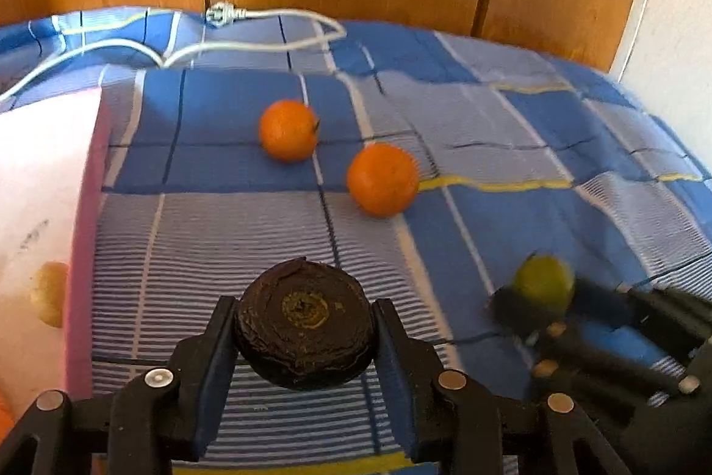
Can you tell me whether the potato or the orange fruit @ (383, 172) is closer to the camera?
potato
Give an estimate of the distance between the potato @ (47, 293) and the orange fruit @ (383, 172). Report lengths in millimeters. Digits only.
171
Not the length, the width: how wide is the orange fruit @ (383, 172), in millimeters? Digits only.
39
